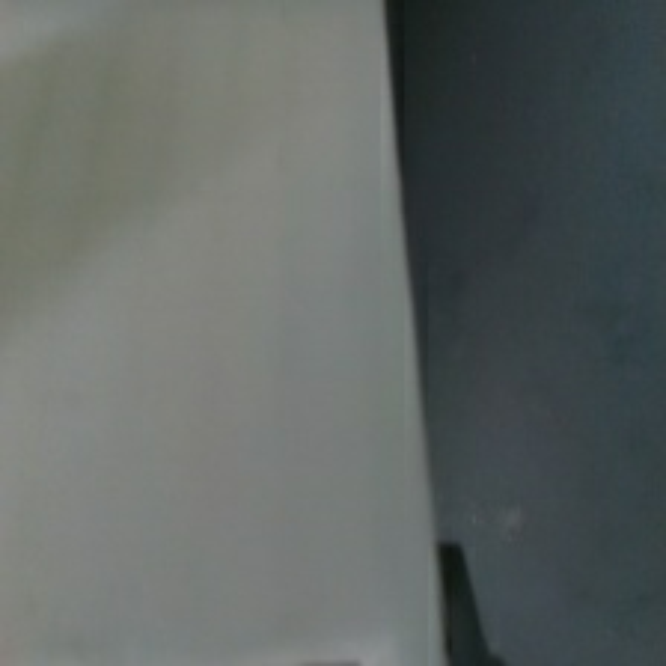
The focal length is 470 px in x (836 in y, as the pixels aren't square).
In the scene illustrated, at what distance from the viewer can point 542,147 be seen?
0.144m

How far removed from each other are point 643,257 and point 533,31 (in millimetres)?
58

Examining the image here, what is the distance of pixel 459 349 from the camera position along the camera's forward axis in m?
0.171

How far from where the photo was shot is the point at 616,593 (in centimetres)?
20.3

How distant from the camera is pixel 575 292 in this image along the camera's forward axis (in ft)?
0.520

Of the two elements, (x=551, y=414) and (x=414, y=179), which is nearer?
(x=414, y=179)

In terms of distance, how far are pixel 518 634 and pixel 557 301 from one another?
0.103m

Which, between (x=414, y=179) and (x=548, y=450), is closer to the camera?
(x=414, y=179)

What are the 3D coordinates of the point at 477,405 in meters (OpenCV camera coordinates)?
(0.053, 0.017, 0.178)

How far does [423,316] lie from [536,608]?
0.346 ft

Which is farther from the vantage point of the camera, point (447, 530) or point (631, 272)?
point (447, 530)

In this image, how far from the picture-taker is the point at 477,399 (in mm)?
177

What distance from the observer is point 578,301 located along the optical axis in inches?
6.28

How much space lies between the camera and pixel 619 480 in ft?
0.599

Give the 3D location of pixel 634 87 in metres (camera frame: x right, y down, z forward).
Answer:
(0.086, -0.039, 0.136)

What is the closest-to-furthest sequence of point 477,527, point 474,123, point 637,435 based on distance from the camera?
point 474,123
point 637,435
point 477,527

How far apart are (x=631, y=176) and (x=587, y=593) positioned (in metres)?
0.111

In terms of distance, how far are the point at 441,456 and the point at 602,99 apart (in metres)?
0.085

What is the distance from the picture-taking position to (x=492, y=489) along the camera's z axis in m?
0.191

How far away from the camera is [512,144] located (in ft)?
0.475

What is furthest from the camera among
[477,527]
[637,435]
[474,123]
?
[477,527]

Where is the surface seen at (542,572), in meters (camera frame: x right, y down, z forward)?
(0.089, 0.060, 0.204)

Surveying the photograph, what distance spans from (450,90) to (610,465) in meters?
0.107
